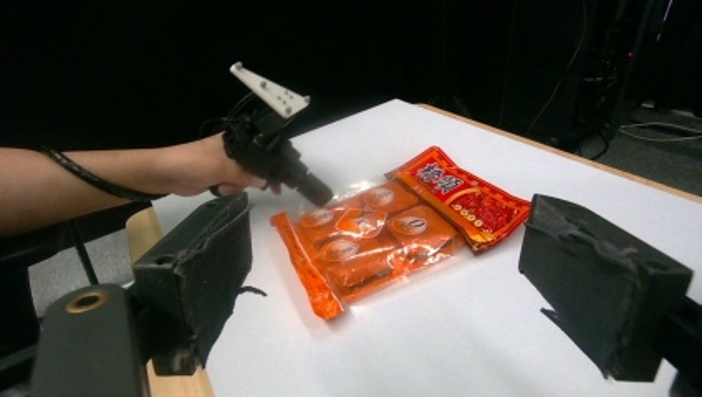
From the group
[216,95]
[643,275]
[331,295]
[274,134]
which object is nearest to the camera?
[643,275]

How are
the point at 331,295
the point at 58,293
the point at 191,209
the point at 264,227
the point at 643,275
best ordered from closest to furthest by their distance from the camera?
1. the point at 643,275
2. the point at 331,295
3. the point at 264,227
4. the point at 191,209
5. the point at 58,293

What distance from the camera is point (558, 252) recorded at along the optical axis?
8.2 centimetres

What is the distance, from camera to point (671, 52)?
165.8cm

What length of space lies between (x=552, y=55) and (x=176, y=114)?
1360mm

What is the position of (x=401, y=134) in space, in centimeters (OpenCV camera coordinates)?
(8.7, -10.7, 61.3)

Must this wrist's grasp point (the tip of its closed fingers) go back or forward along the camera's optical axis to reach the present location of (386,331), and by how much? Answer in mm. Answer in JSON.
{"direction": "forward", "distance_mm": 193}

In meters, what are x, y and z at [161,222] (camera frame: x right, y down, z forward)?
(-0.260, 0.034, 0.494)

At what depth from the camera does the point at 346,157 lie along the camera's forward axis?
569mm

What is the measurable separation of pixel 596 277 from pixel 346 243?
32.0cm

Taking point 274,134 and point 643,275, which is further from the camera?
point 274,134

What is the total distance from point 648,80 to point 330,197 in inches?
82.92

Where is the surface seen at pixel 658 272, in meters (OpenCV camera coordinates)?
(0.052, 0.013, 0.061)

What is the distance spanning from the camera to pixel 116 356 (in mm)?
49

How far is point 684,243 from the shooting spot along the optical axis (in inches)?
13.36

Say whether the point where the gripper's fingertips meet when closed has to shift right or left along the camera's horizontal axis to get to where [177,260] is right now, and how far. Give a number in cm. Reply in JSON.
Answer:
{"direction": "left", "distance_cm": 4.0}

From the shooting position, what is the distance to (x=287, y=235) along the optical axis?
0.41 m

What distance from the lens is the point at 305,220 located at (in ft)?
1.37

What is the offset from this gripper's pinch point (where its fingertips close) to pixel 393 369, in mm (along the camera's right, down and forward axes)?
(24, 126, 165)

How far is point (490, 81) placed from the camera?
151.6cm

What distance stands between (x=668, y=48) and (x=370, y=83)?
1.42m

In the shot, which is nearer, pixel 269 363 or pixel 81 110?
pixel 269 363

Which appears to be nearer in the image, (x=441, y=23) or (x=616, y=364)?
(x=616, y=364)

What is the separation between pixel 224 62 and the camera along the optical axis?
44.10 inches

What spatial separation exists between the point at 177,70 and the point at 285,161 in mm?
859

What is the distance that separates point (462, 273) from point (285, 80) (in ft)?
3.55

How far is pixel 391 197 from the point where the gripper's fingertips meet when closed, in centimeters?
32.4
